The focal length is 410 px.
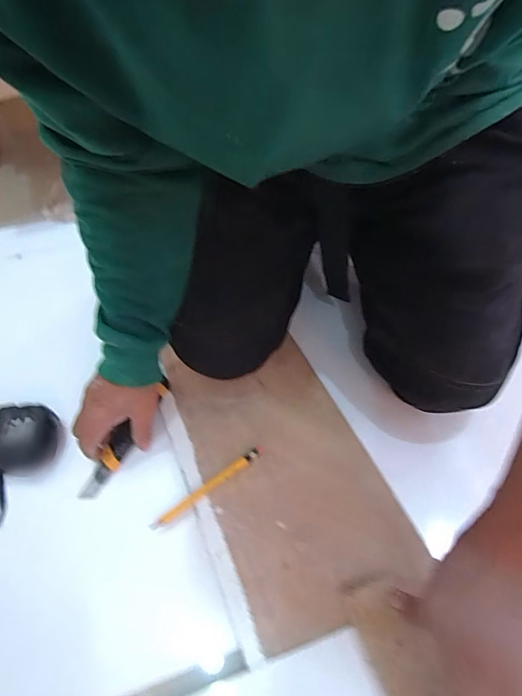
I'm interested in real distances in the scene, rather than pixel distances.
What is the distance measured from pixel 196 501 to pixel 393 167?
39.6 centimetres

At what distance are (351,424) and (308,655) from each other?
0.244 m

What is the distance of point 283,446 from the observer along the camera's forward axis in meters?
0.478

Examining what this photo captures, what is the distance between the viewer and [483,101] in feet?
1.249

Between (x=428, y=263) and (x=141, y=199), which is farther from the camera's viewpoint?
(x=428, y=263)

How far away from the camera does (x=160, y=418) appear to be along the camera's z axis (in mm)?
506

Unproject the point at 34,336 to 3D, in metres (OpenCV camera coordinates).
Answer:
(-0.418, -0.021, 0.732)

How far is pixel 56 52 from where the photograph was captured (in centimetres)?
21.6

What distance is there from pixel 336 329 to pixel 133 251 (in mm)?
322

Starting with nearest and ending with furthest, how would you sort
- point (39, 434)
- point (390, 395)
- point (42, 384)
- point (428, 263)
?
point (428, 263), point (39, 434), point (390, 395), point (42, 384)

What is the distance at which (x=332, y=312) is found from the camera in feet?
2.055

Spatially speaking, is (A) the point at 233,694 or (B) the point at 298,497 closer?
(A) the point at 233,694

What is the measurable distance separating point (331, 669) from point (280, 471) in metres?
0.184

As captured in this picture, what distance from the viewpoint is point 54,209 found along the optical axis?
82.0cm

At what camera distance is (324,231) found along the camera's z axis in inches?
18.01

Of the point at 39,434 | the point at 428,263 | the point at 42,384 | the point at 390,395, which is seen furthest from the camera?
the point at 42,384

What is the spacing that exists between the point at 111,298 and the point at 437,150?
339 millimetres

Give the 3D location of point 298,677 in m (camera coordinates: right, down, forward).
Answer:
(0.032, 0.286, 0.344)

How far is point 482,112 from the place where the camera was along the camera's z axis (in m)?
0.382

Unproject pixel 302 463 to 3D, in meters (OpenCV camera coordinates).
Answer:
(0.047, 0.133, 0.467)

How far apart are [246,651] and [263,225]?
0.414m

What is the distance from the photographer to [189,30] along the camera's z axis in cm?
20.0

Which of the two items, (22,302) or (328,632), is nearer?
(328,632)
